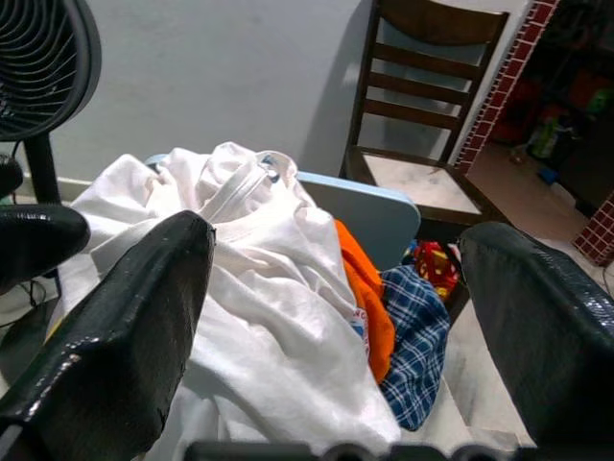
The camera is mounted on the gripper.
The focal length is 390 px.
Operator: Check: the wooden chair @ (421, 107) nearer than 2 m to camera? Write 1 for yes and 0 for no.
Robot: 1
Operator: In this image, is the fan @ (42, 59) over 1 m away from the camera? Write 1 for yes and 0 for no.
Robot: 0
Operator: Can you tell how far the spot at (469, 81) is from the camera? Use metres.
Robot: About 1.181 m.
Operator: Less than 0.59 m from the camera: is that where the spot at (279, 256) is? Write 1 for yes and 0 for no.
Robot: 1
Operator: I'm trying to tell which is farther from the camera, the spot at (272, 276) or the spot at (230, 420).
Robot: The spot at (272, 276).
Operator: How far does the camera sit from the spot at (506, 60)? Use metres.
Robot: About 1.162 m.
